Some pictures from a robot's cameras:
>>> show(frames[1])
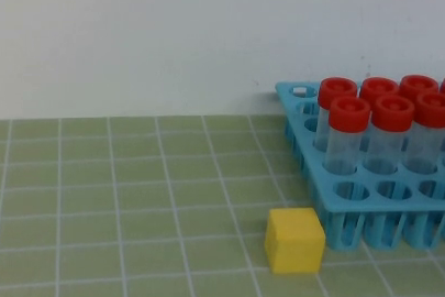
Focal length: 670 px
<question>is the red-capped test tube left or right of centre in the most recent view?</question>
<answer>right</answer>
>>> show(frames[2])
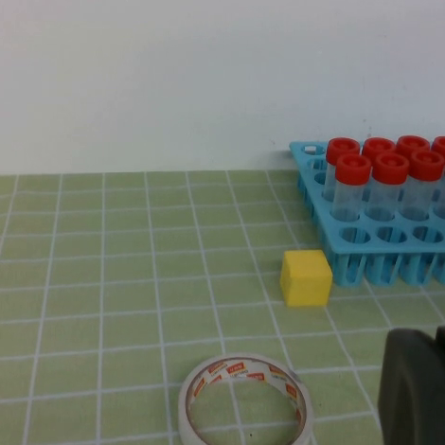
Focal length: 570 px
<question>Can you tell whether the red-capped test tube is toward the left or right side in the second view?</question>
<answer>right</answer>
